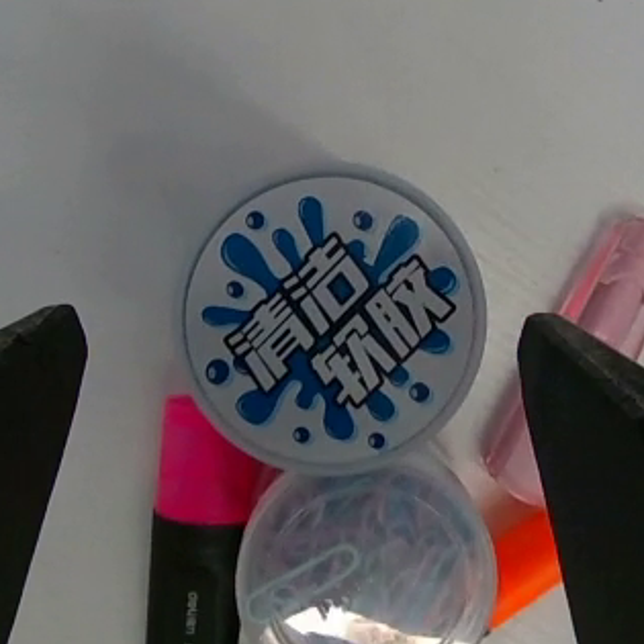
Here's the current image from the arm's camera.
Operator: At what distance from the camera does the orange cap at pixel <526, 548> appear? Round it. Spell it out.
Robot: twenty-two centimetres
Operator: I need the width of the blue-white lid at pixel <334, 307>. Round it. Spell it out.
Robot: six centimetres
